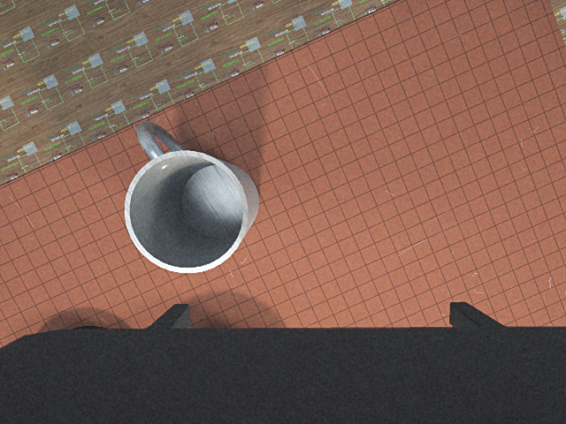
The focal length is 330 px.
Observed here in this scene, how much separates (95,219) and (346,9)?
108.6cm

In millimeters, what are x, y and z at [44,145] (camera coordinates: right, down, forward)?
(-794, -222, 1106)

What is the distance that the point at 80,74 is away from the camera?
1.09 metres

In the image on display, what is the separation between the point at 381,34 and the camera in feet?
0.99

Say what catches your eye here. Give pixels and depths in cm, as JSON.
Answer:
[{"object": "mug", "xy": [187, 205], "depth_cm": 30.9}]

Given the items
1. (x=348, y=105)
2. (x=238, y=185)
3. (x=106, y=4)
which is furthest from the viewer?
(x=106, y=4)

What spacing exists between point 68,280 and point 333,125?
292 millimetres

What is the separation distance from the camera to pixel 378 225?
0.32 meters

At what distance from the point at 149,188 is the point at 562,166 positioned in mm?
367

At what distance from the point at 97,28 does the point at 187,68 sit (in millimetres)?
311

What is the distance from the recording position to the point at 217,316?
0.32m

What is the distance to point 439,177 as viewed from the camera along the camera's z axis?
314mm

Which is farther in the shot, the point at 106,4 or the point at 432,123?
the point at 106,4

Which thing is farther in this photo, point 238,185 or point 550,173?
point 550,173

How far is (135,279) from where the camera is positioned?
1.046ft

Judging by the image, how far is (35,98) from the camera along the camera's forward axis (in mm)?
1092

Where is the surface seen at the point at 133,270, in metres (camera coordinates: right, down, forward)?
(-0.143, 0.056, 0.318)

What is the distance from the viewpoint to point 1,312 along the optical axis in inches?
12.59
